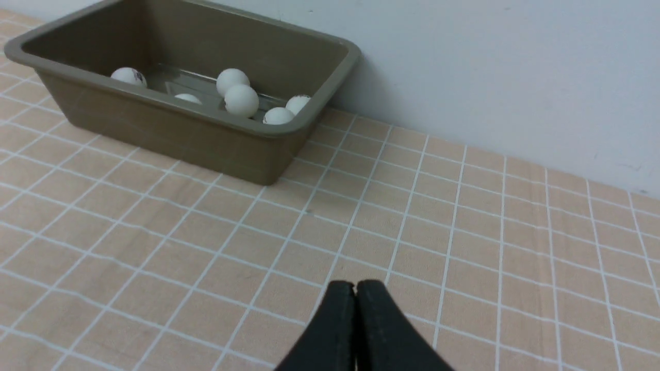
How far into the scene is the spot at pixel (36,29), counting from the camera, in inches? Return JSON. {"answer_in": 18.6}
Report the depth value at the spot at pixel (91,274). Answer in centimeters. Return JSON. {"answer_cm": 36.7}
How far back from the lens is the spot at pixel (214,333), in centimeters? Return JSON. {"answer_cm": 34.2}
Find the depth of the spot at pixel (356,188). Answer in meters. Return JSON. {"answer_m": 0.491}
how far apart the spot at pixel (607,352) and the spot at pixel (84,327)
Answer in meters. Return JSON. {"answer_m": 0.397}
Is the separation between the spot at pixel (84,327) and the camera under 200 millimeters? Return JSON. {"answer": false}
